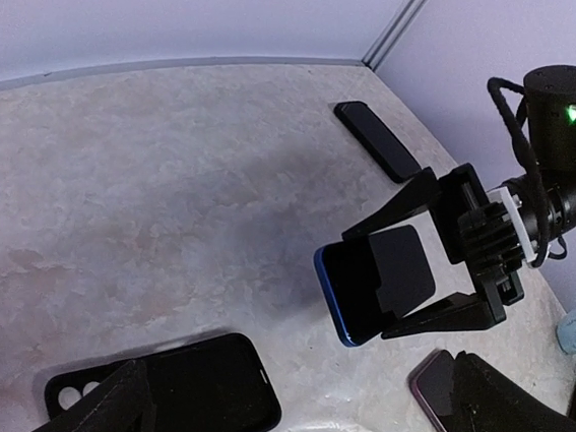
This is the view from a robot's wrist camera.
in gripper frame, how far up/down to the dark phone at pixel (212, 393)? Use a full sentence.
The TCP, moving up or down in the gripper frame to center on the dark phone at pixel (212, 393), needs to go 0.126 metres down.
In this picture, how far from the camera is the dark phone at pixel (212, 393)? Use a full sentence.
The camera sees the dark phone at pixel (212, 393) at a depth of 0.218 metres.
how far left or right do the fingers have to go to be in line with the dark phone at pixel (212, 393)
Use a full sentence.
Measured sideways from the fingers, the position of the dark phone at pixel (212, 393) is 0.058 metres to the left.
